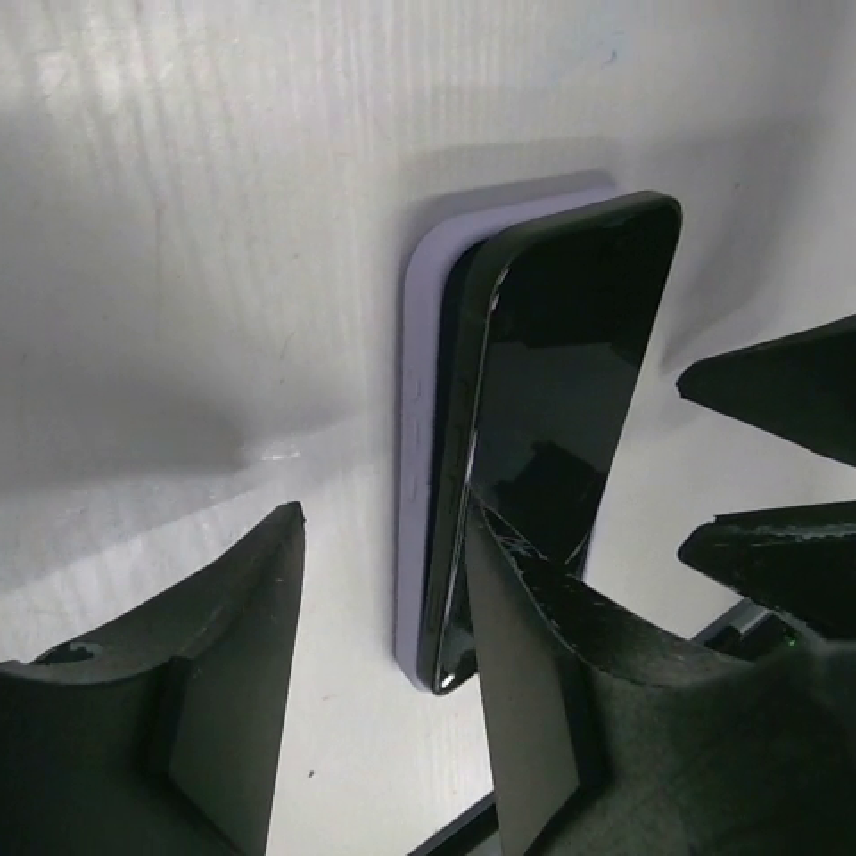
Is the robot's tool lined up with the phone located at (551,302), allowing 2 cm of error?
No

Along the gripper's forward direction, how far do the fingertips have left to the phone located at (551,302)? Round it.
Approx. 4 cm.

